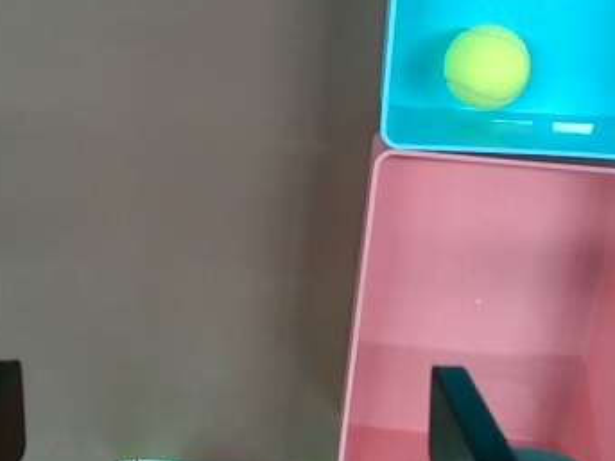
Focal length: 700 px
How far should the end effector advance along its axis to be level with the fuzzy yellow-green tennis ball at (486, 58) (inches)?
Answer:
Approximately 14.7 inches
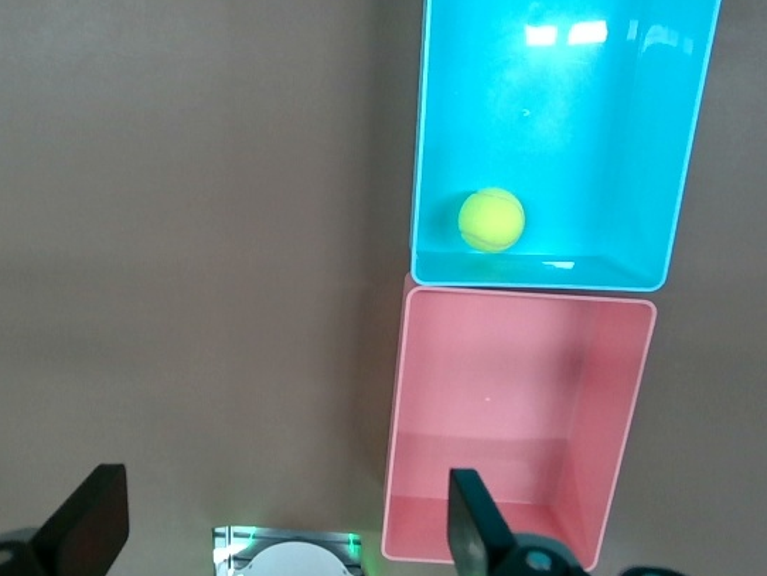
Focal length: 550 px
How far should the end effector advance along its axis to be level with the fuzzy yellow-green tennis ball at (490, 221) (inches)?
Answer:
Approximately 15.3 inches
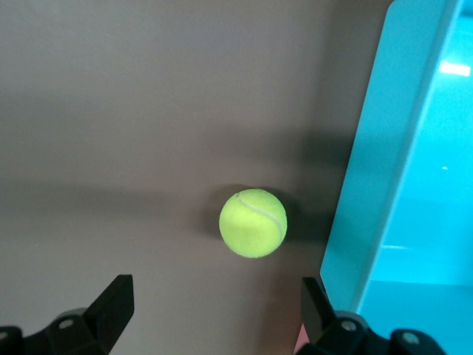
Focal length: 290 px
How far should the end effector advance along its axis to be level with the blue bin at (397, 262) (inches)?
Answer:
Approximately 7.2 inches
